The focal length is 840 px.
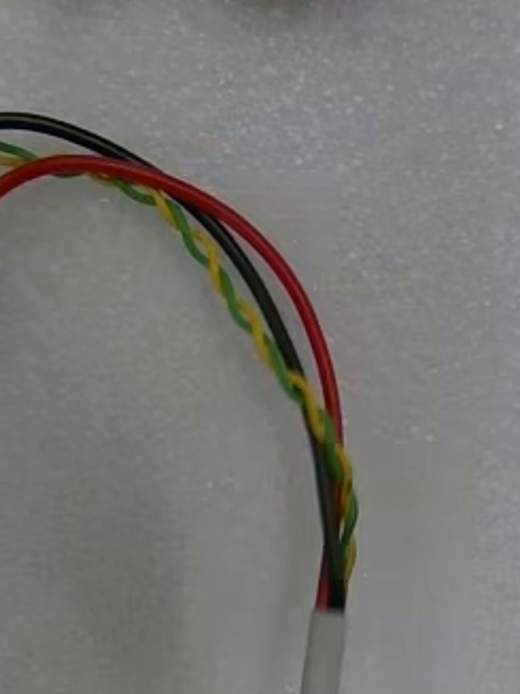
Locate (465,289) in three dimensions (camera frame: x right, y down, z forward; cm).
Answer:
(2.7, -0.7, 10.9)

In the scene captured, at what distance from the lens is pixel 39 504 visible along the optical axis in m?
0.113

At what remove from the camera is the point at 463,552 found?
0.114 meters

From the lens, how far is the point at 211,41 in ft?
0.341

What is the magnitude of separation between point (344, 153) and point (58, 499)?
0.193 ft

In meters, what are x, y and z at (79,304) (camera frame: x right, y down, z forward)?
(-0.023, -0.005, 0.109)

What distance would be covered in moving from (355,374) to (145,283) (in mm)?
29

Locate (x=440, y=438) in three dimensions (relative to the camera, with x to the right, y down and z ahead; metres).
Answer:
(0.024, 0.012, 0.112)

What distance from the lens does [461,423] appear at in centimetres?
11.2

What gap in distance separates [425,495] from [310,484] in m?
0.016

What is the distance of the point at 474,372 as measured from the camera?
0.362 ft

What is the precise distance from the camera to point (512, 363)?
110 millimetres

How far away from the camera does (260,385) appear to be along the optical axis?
0.362 feet

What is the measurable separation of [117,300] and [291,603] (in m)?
0.048

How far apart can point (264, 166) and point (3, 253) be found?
0.034 m

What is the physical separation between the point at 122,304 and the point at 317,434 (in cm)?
3.0

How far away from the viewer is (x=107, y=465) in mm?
112

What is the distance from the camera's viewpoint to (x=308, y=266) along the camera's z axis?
0.108m
